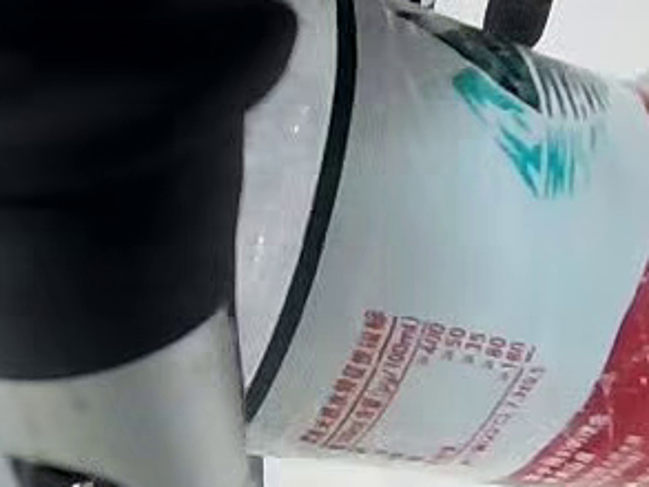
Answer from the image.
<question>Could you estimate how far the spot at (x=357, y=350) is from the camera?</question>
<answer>Seen from the camera, the spot at (x=357, y=350) lies at a depth of 3.6 in.</answer>
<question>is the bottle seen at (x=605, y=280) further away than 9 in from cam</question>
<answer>No</answer>
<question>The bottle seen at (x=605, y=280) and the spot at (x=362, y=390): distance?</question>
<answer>A string stretched from the bottle seen at (x=605, y=280) to the spot at (x=362, y=390) would measure 1.5 in.</answer>
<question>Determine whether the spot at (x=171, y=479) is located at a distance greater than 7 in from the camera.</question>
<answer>No</answer>
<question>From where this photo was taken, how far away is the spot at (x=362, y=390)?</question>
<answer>Looking through the camera, the spot at (x=362, y=390) is about 3.7 in away.</answer>
